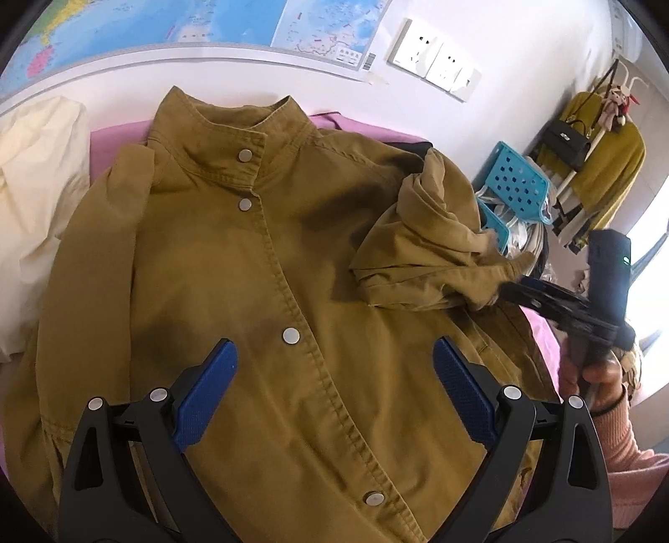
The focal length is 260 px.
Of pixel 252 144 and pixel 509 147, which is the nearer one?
pixel 252 144

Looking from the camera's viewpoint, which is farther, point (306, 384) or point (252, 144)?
point (252, 144)

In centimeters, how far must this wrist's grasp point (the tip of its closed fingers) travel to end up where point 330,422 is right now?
6.7

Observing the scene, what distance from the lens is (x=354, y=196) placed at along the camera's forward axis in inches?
9.71

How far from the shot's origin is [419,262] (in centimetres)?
20.1

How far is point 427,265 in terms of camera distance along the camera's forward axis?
20.2cm

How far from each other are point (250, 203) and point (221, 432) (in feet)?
0.637

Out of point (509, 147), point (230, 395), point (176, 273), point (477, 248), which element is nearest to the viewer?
point (230, 395)

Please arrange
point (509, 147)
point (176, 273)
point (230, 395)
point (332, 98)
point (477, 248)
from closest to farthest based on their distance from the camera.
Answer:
point (230, 395), point (176, 273), point (477, 248), point (332, 98), point (509, 147)

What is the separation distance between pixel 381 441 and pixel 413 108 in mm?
490

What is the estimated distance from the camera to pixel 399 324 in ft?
0.711

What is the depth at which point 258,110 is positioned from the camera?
230mm

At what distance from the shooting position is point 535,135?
2.203 feet

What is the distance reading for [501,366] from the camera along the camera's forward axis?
203 mm

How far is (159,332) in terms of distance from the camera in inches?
5.58

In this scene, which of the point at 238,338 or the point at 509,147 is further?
the point at 509,147

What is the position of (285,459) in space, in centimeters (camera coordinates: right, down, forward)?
(-3.0, 11.2, 12.5)

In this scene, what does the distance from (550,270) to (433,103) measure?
160.8cm

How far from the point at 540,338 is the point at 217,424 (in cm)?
42.7

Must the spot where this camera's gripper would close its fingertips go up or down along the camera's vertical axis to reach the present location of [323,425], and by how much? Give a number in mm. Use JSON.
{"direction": "down", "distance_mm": 65}

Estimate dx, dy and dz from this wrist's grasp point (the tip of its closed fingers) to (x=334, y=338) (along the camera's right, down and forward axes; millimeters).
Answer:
(-1, 15, 62)

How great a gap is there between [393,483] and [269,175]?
0.282m

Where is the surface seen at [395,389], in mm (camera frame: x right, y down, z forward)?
(45, 87, 177)

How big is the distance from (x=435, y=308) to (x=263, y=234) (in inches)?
6.70

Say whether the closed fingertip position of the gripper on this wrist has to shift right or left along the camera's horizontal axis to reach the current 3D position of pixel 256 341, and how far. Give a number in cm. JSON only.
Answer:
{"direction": "left", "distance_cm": 5.4}

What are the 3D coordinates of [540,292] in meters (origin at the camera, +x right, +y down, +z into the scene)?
(0.187, 0.018, 0.183)

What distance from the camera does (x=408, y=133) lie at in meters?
0.437
